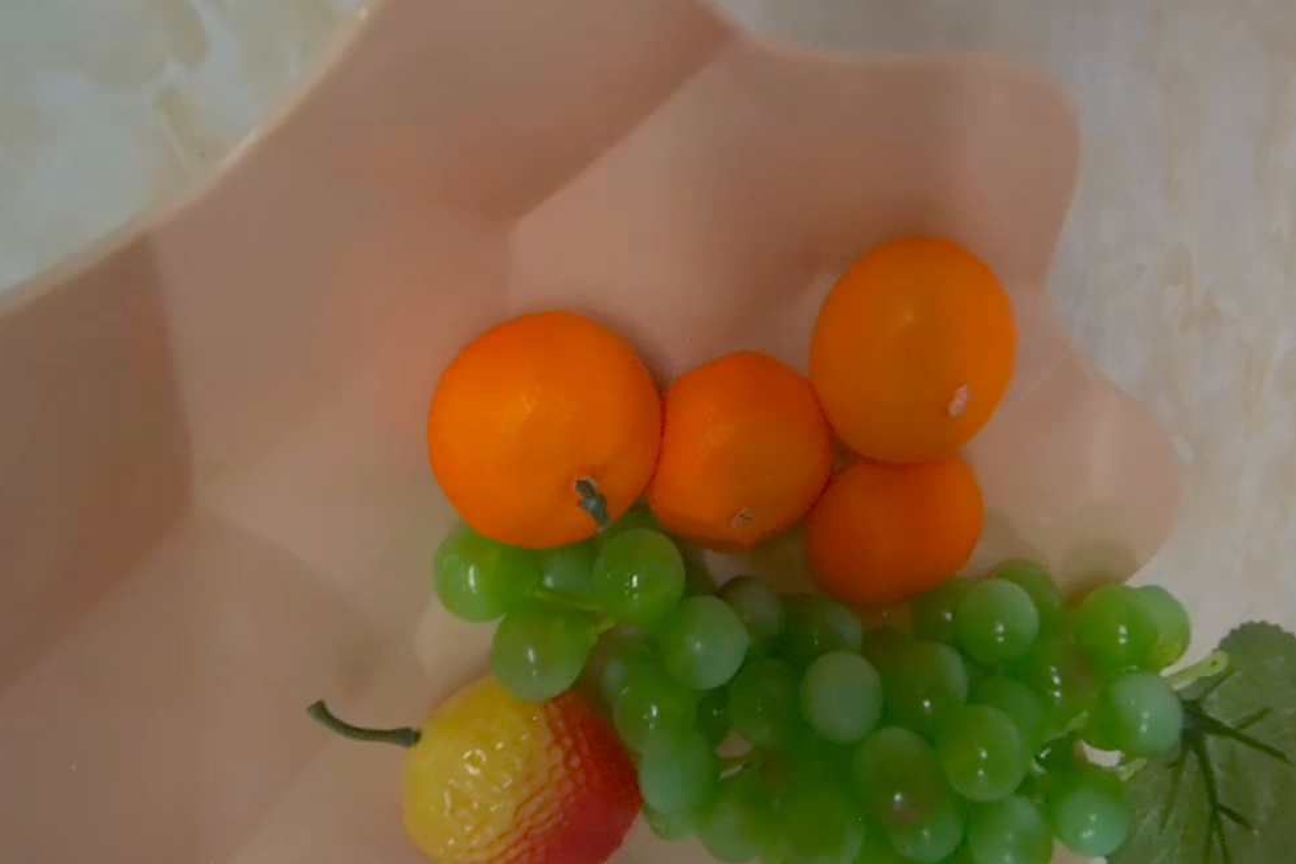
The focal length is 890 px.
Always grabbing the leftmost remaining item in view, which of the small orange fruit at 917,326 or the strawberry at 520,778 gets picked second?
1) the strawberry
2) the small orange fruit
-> 2) the small orange fruit
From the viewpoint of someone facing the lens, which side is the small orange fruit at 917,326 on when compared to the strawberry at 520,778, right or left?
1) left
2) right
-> 1) left
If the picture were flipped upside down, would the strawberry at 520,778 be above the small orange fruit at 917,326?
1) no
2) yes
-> 2) yes
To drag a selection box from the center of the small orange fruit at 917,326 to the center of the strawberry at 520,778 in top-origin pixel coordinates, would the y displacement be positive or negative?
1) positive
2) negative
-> 1) positive
